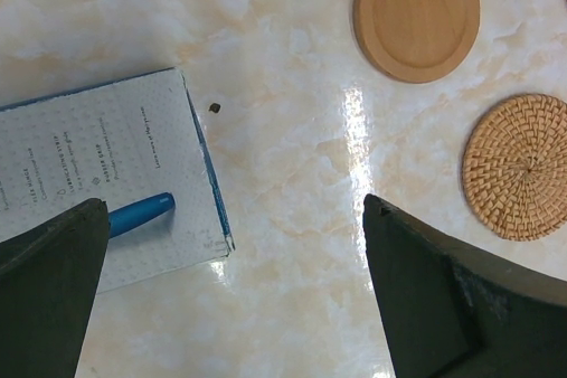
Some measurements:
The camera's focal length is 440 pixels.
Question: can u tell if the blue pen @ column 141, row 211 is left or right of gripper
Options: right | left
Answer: left

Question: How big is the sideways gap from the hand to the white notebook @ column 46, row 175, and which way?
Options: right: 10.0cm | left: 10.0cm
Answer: left: 10.0cm

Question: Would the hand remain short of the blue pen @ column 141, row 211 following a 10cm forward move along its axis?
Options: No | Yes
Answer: No

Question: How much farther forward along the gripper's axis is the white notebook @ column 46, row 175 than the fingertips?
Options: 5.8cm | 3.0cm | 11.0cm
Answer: 5.8cm

